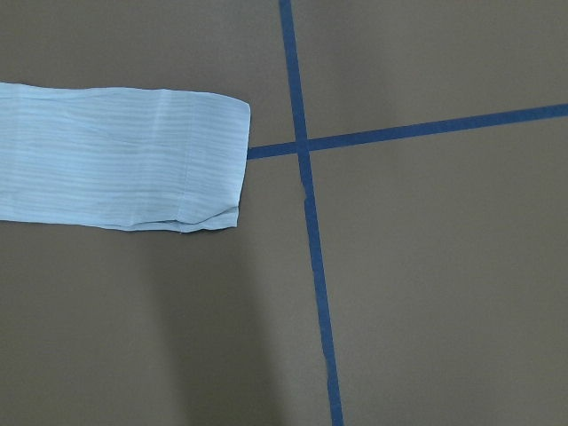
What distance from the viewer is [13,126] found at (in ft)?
1.160

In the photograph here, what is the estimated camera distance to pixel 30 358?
363 millimetres

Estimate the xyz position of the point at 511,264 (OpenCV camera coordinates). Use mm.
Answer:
(191, 45, 345)

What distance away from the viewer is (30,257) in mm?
359

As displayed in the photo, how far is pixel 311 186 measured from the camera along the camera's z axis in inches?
13.72

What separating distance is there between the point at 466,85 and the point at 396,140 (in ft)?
0.239

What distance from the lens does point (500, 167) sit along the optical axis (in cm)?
34.2

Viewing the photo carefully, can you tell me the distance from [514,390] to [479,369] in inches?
1.36

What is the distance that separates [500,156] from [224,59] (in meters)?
0.245

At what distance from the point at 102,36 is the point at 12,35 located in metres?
0.080

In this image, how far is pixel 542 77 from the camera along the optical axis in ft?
1.107

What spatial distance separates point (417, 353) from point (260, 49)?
0.954 ft

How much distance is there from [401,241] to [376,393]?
0.133 m

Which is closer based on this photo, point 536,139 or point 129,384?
point 536,139

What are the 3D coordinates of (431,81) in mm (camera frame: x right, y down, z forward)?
(122, -108, 341)

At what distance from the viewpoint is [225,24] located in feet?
1.130

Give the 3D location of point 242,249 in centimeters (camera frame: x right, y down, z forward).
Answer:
(-3.6, 3.3, 35.3)

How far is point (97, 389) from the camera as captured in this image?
14.28 inches

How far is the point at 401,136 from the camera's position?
34.4cm
